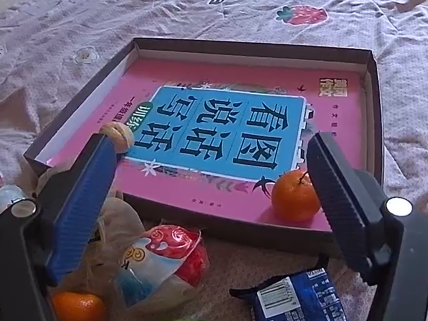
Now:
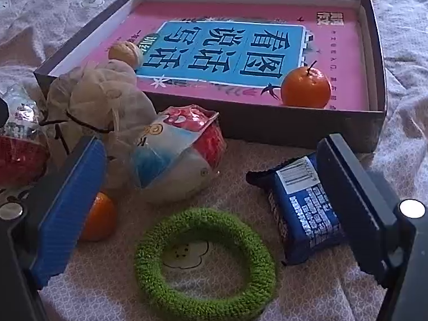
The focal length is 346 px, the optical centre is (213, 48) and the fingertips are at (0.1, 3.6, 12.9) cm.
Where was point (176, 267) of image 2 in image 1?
out of view
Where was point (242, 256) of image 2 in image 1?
out of view
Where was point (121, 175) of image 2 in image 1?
[108, 285]
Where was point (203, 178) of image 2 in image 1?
[186, 296]
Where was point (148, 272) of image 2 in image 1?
out of view
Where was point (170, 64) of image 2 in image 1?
[161, 145]
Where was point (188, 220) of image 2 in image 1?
out of view
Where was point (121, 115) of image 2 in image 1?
[107, 224]
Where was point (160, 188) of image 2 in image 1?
[145, 306]
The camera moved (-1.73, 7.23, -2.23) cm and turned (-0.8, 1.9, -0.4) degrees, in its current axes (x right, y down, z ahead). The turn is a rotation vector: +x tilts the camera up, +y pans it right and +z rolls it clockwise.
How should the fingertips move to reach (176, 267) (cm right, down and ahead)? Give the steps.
Match in image 1: out of view, so can't triangulate
Depth by eye ~ 17.4 cm
Right of the camera ~ -2.2 cm
Down from the camera ~ 12.9 cm
Offset = (right, down, depth) - fingertips = (-2.2, 12.9, 17.4) - (0.1, 3.6, 12.9) = (-2.3, 9.3, 4.5) cm
Would the fingertips close on that exact spot? no
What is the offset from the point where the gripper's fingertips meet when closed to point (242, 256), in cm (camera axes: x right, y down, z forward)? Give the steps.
Match in image 1: out of view, so can't triangulate
Depth by eye ~ 16.7 cm
Right of the camera ~ 1.6 cm
Down from the camera ~ 11.6 cm
Offset = (right, down, depth) - fingertips = (1.6, 11.6, 16.7) - (0.1, 3.6, 12.9) = (1.5, 8.0, 3.8) cm
Would the fingertips close on that exact spot? no
